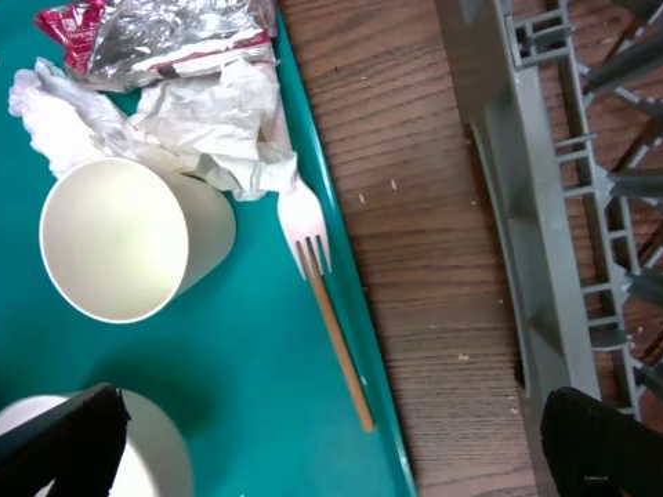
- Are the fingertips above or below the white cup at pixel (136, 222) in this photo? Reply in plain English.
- In the photo, the fingertips are below the white cup at pixel (136, 222).
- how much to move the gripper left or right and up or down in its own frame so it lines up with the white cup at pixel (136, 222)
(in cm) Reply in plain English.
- To line the gripper up with the white cup at pixel (136, 222) in its own frame, it should move 11.5 cm left and 2.4 cm down.
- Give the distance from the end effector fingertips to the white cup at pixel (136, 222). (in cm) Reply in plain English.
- The Euclidean distance from the gripper fingertips to the white cup at pixel (136, 222) is 20.6 cm.
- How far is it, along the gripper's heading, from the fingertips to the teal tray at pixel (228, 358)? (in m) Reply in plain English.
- The remaining forward travel before the fingers are even with the teal tray at pixel (228, 358) is 0.165 m.
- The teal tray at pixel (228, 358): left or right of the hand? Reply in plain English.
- Relative to the end effector, the teal tray at pixel (228, 358) falls on the left.
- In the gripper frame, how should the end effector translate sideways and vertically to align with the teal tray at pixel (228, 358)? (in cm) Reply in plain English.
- To center the teal tray at pixel (228, 358) on the tool axis, the gripper moves 7.0 cm left and 11.8 cm down.
